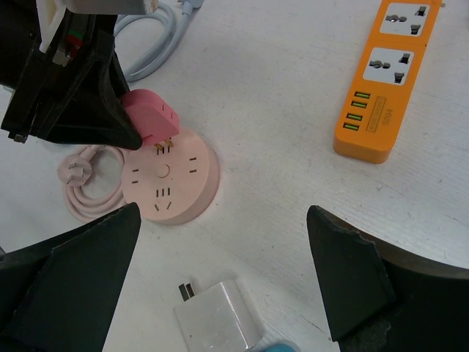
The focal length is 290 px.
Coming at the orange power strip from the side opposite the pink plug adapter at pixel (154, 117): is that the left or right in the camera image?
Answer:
Right
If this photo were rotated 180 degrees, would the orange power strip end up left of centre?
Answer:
Yes
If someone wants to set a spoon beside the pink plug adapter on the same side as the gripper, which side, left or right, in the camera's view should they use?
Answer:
Right
